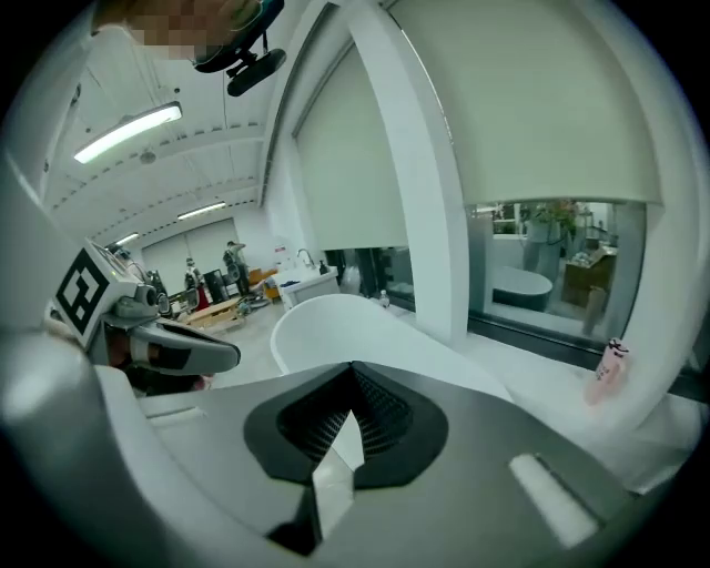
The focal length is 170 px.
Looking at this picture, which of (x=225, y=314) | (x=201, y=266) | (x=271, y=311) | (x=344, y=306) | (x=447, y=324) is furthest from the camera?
(x=201, y=266)

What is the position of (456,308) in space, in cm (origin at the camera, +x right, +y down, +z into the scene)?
(46.7, 12.4, 69.6)

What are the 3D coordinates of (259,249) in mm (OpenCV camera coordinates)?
(-3131, -1084, 5028)

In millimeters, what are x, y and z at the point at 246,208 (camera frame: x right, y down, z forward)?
(-3499, -2411, 4656)

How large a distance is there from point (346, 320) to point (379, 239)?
0.628 metres

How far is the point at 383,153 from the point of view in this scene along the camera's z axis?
0.838 m

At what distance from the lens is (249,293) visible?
4.461m

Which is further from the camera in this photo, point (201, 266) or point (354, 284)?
point (201, 266)

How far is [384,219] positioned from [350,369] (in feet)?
3.477

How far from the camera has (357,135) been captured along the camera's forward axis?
3.067 ft

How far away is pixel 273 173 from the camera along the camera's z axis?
8.179 feet

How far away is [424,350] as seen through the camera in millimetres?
773

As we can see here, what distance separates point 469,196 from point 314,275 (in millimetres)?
1297

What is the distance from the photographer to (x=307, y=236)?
206.7cm

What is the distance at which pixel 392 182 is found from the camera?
0.873 m

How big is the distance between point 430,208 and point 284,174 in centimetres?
218.7

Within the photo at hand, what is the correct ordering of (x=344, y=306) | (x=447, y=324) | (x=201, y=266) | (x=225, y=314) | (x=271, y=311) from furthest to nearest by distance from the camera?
(x=201, y=266)
(x=271, y=311)
(x=225, y=314)
(x=344, y=306)
(x=447, y=324)

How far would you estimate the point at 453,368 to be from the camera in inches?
24.75

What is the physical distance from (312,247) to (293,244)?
685 millimetres

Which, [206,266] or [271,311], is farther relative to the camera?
[206,266]

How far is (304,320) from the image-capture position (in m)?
1.146

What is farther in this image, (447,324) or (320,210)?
(320,210)

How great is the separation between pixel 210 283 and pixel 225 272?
0.613 metres
